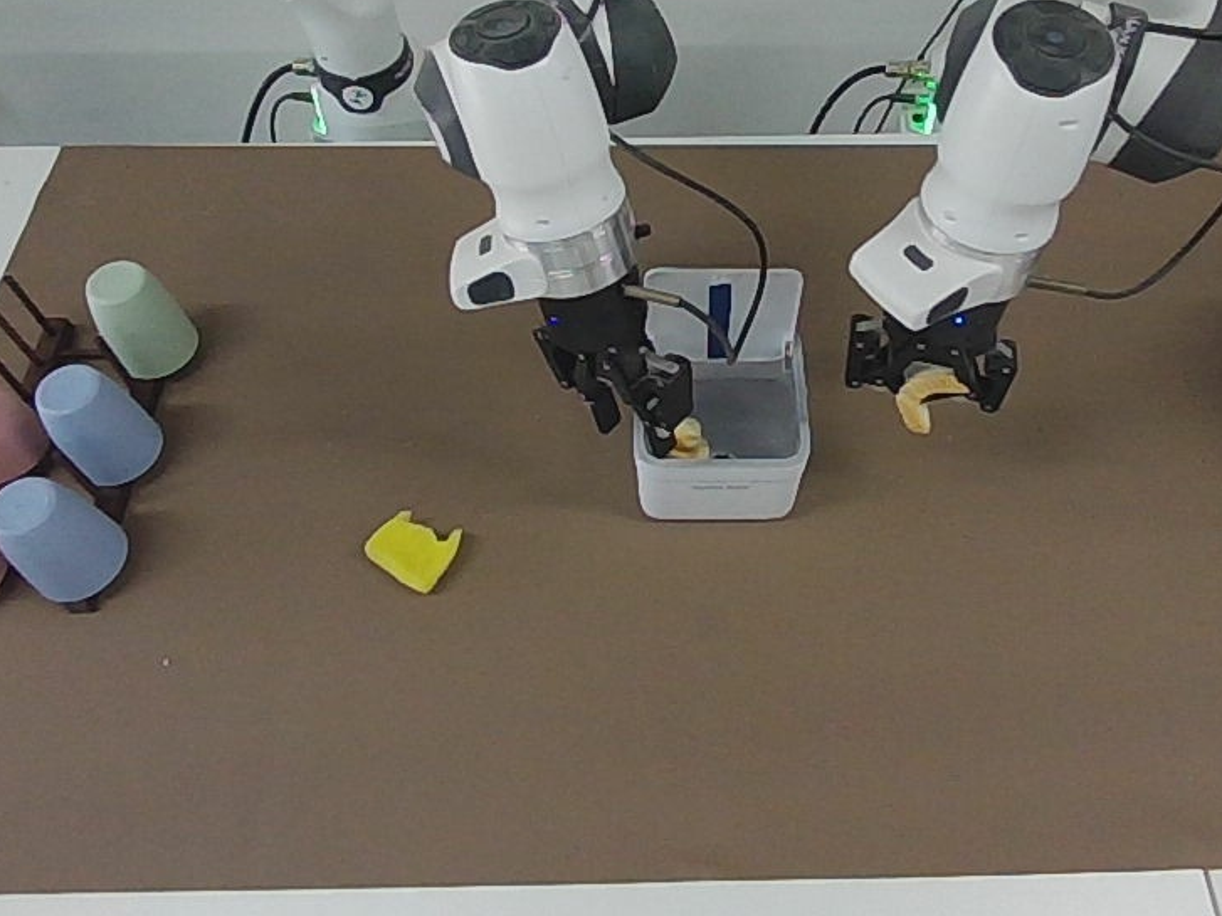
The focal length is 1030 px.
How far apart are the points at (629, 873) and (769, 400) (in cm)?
43.8
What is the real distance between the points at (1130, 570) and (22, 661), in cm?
96.1
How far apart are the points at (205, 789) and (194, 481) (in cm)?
28.4
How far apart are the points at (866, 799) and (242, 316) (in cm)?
76.9
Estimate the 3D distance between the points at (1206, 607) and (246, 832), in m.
0.82
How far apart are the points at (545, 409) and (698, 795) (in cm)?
38.7
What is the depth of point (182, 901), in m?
0.77
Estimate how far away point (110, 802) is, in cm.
80.5
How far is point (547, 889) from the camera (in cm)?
77.6
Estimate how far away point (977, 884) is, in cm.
78.2
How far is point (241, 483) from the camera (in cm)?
96.7
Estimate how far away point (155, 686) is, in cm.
85.8
